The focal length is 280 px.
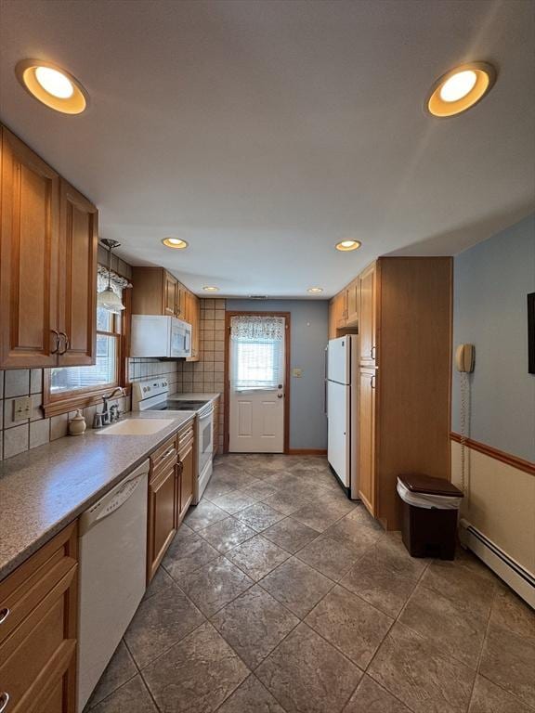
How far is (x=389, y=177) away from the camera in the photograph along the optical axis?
50.1 inches

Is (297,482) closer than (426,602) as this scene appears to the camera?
No

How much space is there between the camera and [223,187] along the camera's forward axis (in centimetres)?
137

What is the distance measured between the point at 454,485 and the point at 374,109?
2.55 meters

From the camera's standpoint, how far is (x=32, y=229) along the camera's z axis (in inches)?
46.4

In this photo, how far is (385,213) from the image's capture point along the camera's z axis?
63.4 inches

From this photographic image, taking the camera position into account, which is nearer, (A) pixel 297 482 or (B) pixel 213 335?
(A) pixel 297 482

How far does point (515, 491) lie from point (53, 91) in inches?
116

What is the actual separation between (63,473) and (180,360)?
111 inches

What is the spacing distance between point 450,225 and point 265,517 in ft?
8.73

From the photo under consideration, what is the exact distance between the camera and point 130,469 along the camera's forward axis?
136 cm

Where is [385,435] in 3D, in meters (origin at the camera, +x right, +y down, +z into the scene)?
(1.00, 0.67, 2.35)

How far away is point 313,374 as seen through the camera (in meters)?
4.11

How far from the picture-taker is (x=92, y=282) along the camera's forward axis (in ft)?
5.25

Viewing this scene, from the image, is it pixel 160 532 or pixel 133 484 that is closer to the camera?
pixel 133 484

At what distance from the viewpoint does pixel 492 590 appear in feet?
5.73

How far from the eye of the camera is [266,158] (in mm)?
1166

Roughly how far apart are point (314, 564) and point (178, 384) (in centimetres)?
283

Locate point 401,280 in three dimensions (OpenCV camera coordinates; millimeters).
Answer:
(1127, -636, 2348)

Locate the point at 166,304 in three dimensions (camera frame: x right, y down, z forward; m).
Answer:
(-0.99, -0.51, 2.74)

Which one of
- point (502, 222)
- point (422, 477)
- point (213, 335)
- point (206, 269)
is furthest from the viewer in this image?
point (213, 335)

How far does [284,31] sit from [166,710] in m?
2.34

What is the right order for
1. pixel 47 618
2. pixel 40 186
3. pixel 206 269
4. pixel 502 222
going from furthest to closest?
1. pixel 206 269
2. pixel 502 222
3. pixel 40 186
4. pixel 47 618
